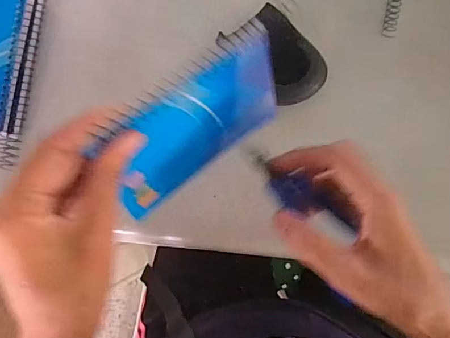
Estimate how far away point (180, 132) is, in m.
0.269
